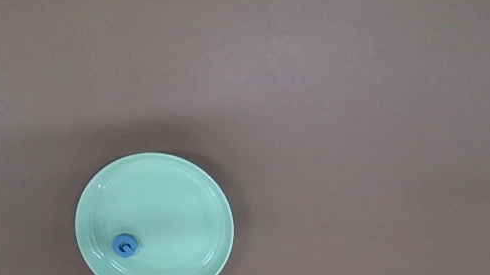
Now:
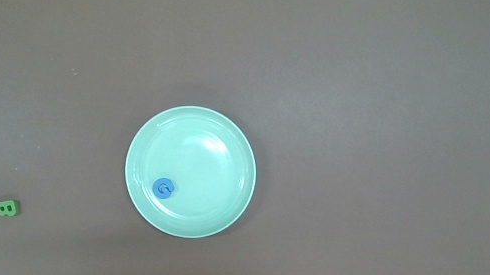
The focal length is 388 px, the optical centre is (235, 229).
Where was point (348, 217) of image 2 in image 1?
[341, 261]
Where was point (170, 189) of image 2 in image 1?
[133, 246]
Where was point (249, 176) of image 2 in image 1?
[226, 226]
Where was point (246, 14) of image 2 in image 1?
[210, 27]
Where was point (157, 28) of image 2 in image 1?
[95, 50]
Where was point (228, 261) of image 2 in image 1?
out of view
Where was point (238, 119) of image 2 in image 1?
[208, 159]
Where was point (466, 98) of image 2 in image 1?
[477, 121]
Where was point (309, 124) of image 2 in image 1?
[294, 161]
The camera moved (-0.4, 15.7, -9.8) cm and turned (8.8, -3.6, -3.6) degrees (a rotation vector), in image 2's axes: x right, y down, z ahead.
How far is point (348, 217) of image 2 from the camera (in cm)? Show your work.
Match in image 1: (341, 261)
Lens distortion: small
Corrected for the turn = (341, 261) rotated by (-8.8, 3.6, 3.6) degrees = (367, 331)
Disparity in y = 331 − 217 = 114 px
Pixels from centre = 331 − 229 = 102 px
Depth = (focal length × move down − pixels from centre × move ahead) / disparity = (388 × 15.7 − 102 × (-9.8)) / 114 = (6091.6 − (-999.6)) / 114 = 7091.2 / 114 = 62.2 cm
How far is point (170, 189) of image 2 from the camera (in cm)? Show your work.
Match in image 1: (133, 246)
Lens distortion: small
Corrected for the turn = (133, 246) rotated by (-8.8, 3.6, 3.6) degrees = (154, 300)
Disparity in y = 300 − 189 = 111 px
Pixels from centre = 300 − 229 = 71 px
Depth = (focal length × move down − pixels from centre × move ahead) / disparity = (388 × 15.7 − 71 × (-9.8)) / 111 = (6091.6 − (-695.8)) / 111 = 6787.4 / 111 = 61.1 cm
